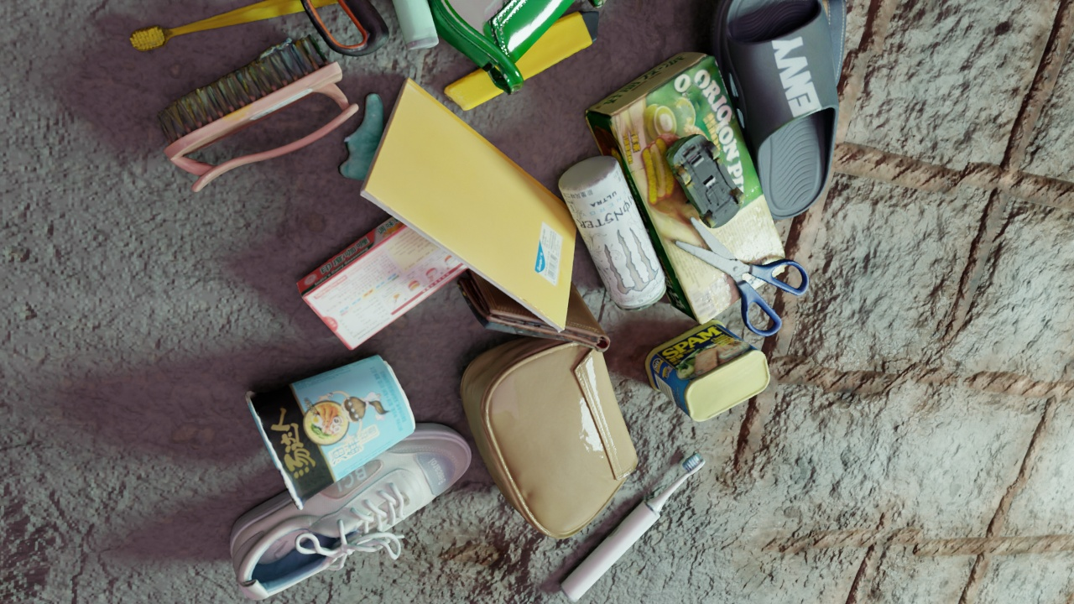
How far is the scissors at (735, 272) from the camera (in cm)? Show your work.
Opposite edges: (691, 218), (803, 294)
Actual size across the view ≈ 13.3 cm
Size in pixels = √((803 - 691)² + (294 - 218)²) = 135 px
Focal length ≈ 770 px
Distance = focal length · actual size / size in pixels = 770 · 13.3 / 135 = 75.9 cm
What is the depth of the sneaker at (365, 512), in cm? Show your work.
Opposite edges: (235, 577), (471, 459)
Actual size across the view ≈ 24.6 cm
Size in pixels = √((471 - 235)² + (577 - 459)²) = 264 px
Distance = focal length · actual size / size in pixels = 770 · 24.6 / 264 = 71.8 cm
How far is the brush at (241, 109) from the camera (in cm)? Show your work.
Opposite edges: (167, 156), (341, 70)
Actual size across the view ≈ 14.9 cm
Size in pixels = √((341 - 167)² + (156 - 70)²) = 194 px
Distance = focal length · actual size / size in pixels = 770 · 14.9 / 194 = 59.1 cm
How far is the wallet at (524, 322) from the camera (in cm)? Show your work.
Opposite edges: (457, 280), (609, 345)
Actual size across the view ≈ 15.1 cm
Size in pixels = √((609 - 457)² + (345 - 280)²) = 165 px
Distance = focal length · actual size / size in pixels = 770 · 15.1 / 165 = 70.5 cm
